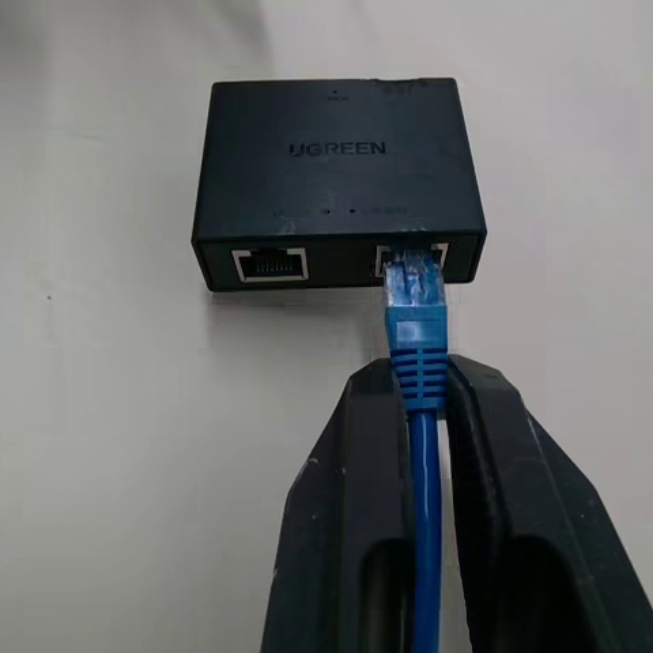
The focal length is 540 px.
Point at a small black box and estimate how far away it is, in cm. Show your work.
Pixel: (331, 173)
Endpoints: (200, 187), (476, 178)
Apparent span = sqrt((476 - 200)^2 + (187 - 178)^2) = 276 px
Actual span ≈ 5.6 cm
Distance = focal length * actual span / apparent span = 540 * 5.6 / 276 = 11.0 cm
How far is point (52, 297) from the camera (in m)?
0.12
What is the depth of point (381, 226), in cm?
10.3
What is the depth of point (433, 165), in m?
0.11
